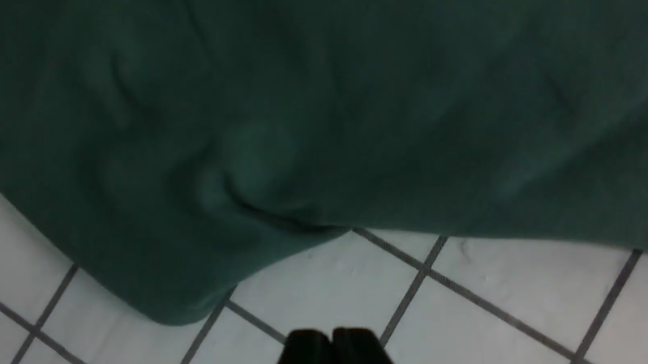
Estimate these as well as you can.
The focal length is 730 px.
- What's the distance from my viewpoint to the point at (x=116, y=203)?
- About 23.9cm
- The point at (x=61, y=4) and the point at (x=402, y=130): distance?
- About 12.6cm
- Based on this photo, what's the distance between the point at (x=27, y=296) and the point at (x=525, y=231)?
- About 16.1cm
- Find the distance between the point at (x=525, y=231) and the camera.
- About 22.3cm
